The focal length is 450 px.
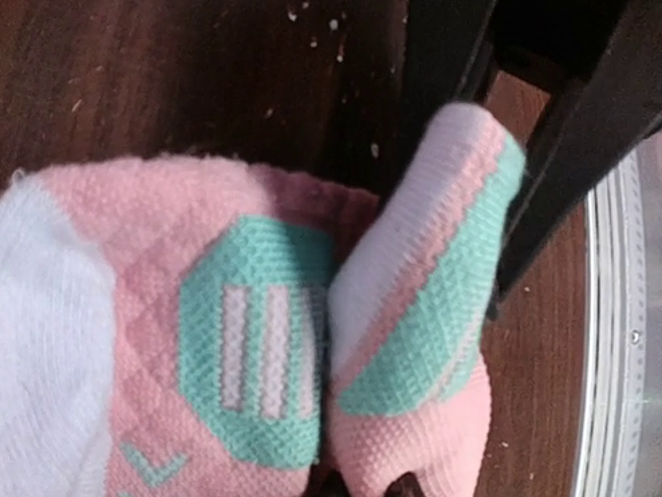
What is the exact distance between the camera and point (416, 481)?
0.078 meters

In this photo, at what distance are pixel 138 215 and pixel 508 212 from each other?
0.213ft

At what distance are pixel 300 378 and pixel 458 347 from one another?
1.06 inches

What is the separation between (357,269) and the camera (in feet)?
0.235

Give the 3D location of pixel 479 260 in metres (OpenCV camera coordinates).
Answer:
(0.023, 0.002, 0.069)

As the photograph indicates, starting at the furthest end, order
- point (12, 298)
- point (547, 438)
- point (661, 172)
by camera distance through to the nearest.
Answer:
1. point (661, 172)
2. point (547, 438)
3. point (12, 298)

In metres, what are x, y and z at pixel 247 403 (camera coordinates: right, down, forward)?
(-0.015, 0.027, 0.074)

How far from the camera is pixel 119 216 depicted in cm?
7.1

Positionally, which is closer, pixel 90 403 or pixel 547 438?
pixel 90 403

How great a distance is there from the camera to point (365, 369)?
0.235 ft

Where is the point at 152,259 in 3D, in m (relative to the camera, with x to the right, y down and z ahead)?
(-0.031, 0.002, 0.074)

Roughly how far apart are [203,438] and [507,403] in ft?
0.415

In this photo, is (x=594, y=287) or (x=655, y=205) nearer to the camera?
(x=594, y=287)

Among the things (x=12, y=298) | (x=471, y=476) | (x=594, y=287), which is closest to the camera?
(x=12, y=298)

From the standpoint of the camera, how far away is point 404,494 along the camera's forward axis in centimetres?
7.5

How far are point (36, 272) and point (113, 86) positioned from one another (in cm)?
4.2

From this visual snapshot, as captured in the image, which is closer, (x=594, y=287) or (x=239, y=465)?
(x=239, y=465)

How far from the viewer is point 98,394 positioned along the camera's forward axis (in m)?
0.071

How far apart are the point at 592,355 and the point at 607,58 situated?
0.690 feet

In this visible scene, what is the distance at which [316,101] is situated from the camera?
116 mm

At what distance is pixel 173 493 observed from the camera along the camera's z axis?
7.4cm

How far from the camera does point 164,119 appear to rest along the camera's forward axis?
90 mm

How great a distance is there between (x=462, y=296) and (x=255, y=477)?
0.049 meters
